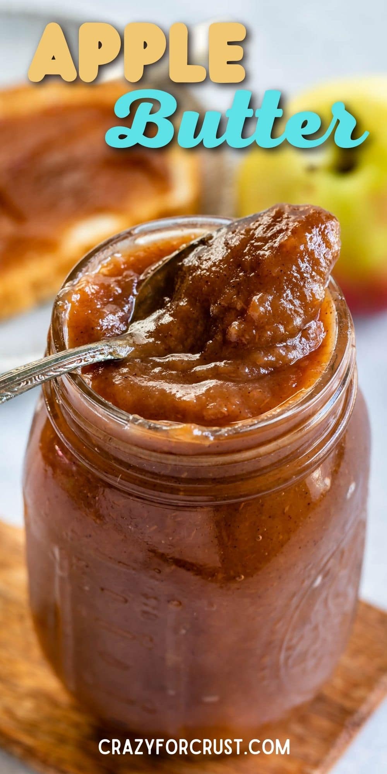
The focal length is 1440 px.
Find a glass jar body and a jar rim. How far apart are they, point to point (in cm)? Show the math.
Glass jar body: pixel (194, 587), depth: about 34.1 cm
Jar rim: pixel (198, 428), depth: about 31.4 cm
Offset in the image plane: about 3.8 cm
Depth offset = 34.1 - 31.4 = 2.7 cm
Straight-line distance = sqrt(offset in the image plane^2 + depth offset^2) = sqrt(3.8^2 + 2.7^2) = 4.7 cm
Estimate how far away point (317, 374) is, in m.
0.330
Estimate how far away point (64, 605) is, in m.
0.375
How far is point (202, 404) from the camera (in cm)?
31.9
